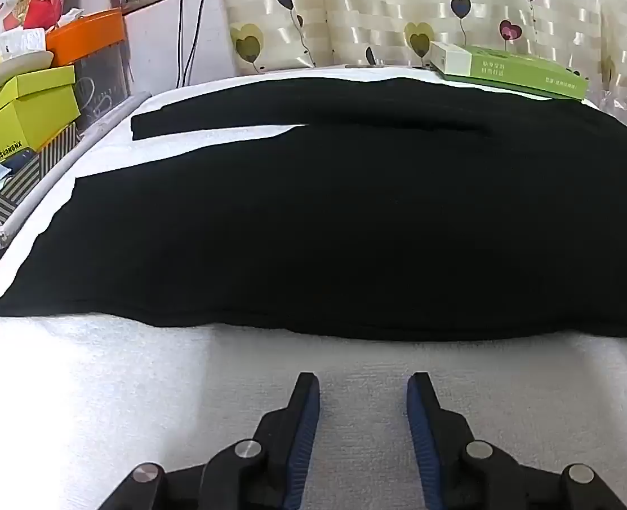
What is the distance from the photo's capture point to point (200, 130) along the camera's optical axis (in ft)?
1.10

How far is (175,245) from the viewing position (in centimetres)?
17.9

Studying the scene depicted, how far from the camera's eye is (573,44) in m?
0.49

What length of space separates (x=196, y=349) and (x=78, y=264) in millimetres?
121

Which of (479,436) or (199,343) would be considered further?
(199,343)

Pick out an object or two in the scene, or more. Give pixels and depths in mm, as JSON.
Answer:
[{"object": "white towel-covered table", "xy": [141, 390], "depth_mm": 130}, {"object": "green box", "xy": [508, 70], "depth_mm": 397}]

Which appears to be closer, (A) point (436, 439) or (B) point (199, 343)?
(A) point (436, 439)

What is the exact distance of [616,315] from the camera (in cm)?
11.8

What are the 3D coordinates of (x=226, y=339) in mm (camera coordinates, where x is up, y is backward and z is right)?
(-36, -145, -38)

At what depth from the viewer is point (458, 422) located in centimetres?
8.1

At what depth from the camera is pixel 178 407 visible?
0.12 meters

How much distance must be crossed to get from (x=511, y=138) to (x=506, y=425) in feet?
0.78

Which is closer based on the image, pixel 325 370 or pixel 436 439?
pixel 436 439

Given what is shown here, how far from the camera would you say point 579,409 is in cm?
9.9

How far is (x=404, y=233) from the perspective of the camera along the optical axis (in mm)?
171

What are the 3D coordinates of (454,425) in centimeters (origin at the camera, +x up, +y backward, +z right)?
(-4.6, -8.0, 3.7)

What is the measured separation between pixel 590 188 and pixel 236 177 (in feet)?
0.84

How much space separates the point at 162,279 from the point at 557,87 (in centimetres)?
56.5
